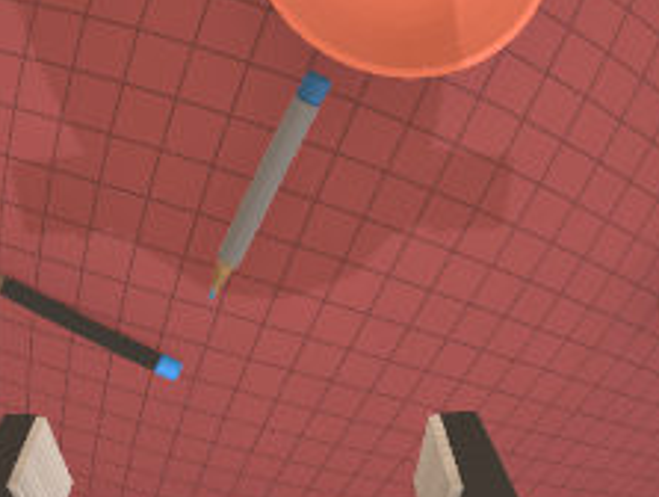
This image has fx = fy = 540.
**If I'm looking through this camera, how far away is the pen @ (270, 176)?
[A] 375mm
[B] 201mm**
B

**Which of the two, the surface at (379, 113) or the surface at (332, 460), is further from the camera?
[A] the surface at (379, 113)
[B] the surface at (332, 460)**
B

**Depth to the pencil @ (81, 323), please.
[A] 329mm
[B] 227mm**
B

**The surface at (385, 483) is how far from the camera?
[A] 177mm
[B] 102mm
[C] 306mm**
C

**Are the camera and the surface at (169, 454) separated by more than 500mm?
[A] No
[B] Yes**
A

